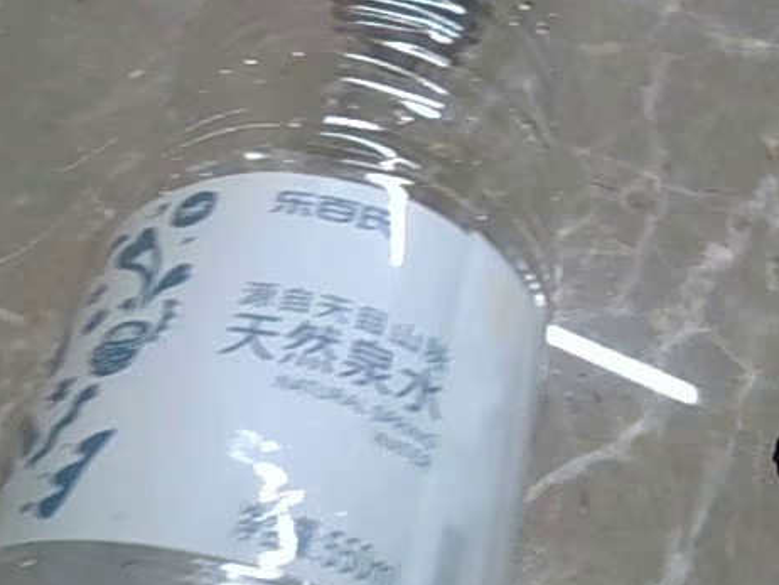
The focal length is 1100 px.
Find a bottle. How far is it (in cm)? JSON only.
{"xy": [356, 285], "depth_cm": 12.2}
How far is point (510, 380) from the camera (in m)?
0.130
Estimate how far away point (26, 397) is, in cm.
18.9
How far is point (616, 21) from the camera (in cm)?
26.1
